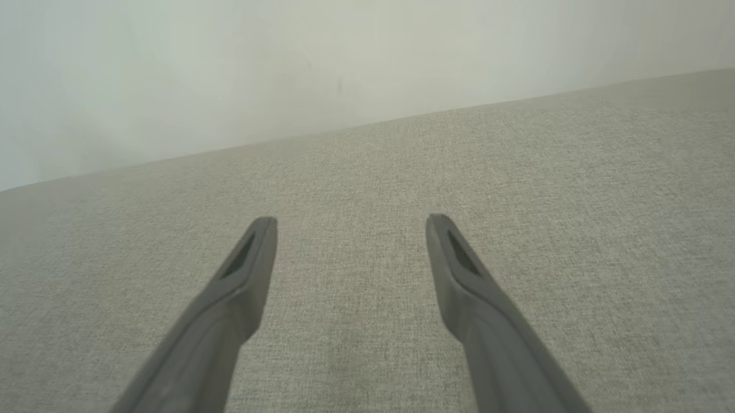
Input: Between the spot at pixel (328,170) and the pale wall at (335,28), how far is it in m?
Output: approx. 0.276 m
Input: Under 0.9 m from the camera, the pale wall at (335,28)?
Output: yes
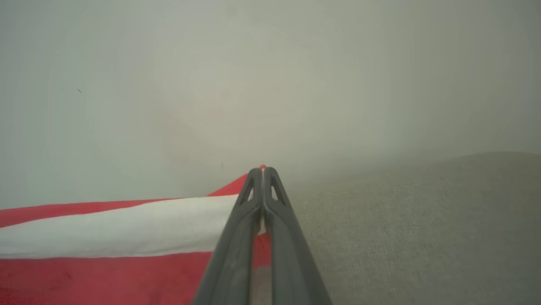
Input: Between the spot at pixel (216,23) and the spot at pixel (219,104), how far is it in m?
Output: approx. 0.123 m
Input: Under 0.25 m from the camera, the spot at pixel (422,293)?
Output: yes
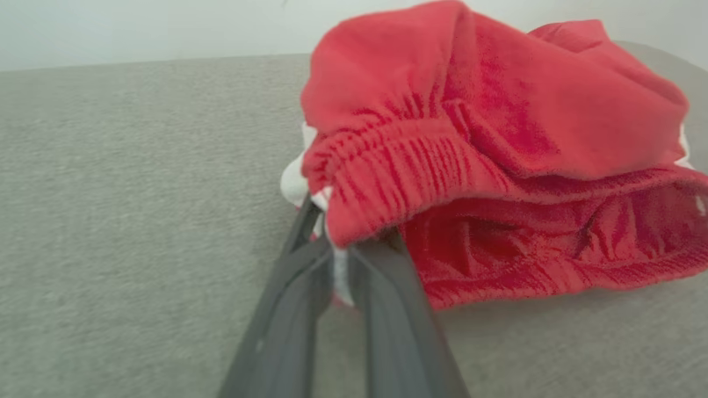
Input: Between the spot at pixel (177,136) and the spot at pixel (8,144), how far is it in m?
Output: approx. 0.082 m
Input: Under 0.3 m from the camera, the spot at pixel (548,350)?
Output: yes
